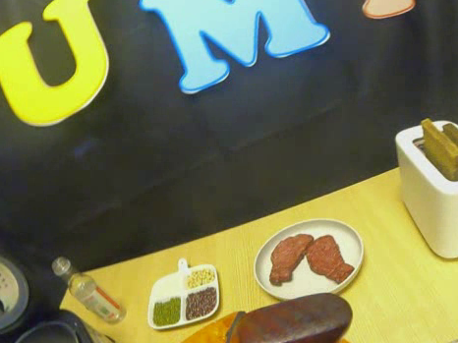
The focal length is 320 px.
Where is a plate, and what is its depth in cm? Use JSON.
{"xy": [309, 284], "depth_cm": 51.8}
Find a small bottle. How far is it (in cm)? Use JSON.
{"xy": [108, 309], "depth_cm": 55.6}
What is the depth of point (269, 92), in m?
0.69
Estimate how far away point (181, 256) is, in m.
0.73
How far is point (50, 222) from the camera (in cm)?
74.2
